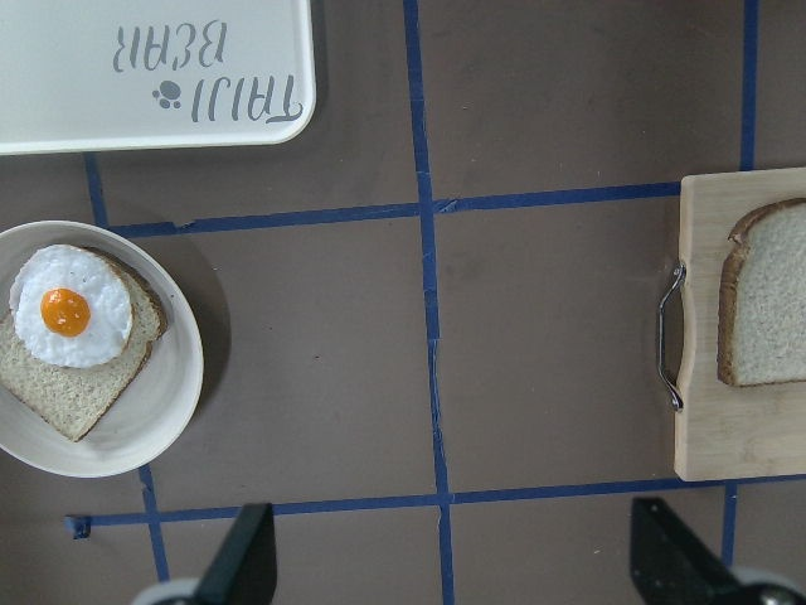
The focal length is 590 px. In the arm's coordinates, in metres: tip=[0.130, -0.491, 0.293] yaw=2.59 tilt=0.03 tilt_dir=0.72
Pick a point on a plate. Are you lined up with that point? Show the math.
Plate: pixel (153, 412)
Spot straight below the gripper: (425, 321)
Gap right in the image ≈ -0.218 m
Gap up in the image ≈ -0.069 m
Image right, in the arm's axes = (cos(yaw), sin(yaw)) = (cos(2.59), sin(2.59)) = (-0.852, 0.524)
Image up, in the arm's axes = (-sin(yaw), cos(yaw)) = (-0.524, -0.852)
Move = gap right × image right + gap up × image up = -0.218 × (-0.852, 0.524) + (-0.069) × (-0.524, -0.852) = (0.222, -0.055) m
Goal = tip + move = (0.130, -0.491) + (0.222, -0.055) = (0.352, -0.546) m
Distance to move = √(0.222² + (-0.055)²) = 0.229 m
Lined up (within 0.02 m)? 0.229 ≥ 0.02, so no
